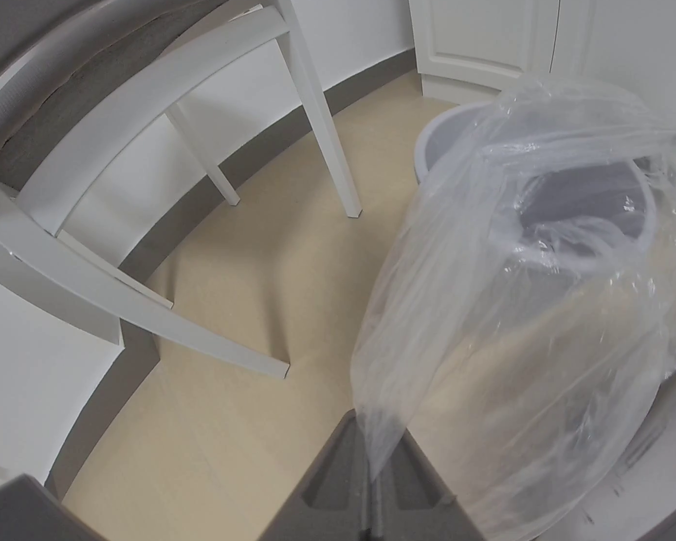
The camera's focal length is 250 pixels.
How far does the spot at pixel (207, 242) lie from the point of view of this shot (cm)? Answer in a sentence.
The camera is 63.5 cm from the spot at pixel (207, 242).
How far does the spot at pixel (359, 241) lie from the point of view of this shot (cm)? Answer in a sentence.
The camera is 48.2 cm from the spot at pixel (359, 241).
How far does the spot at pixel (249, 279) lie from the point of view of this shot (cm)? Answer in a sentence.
The camera is 51.8 cm from the spot at pixel (249, 279).
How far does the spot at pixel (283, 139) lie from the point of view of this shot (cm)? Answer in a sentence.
The camera is 73.7 cm from the spot at pixel (283, 139).
